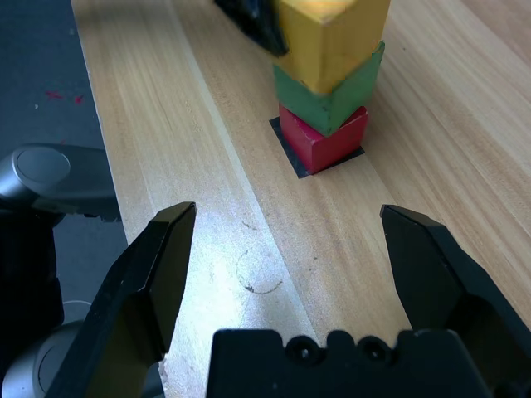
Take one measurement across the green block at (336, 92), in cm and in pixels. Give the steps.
Physical size: about 5.2 cm
Endpoints: (282, 105), (373, 84)
Size in pixels = sqrt((373 - 282)^2 + (105 - 84)^2) = 93 px
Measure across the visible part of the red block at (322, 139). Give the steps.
Physical size: about 4.9 cm
Endpoints: (286, 139), (360, 141)
Size in pixels = sqrt((360 - 286)^2 + (141 - 139)^2) = 74 px
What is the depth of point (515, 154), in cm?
21.0
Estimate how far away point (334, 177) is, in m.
0.22
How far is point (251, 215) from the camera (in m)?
0.21
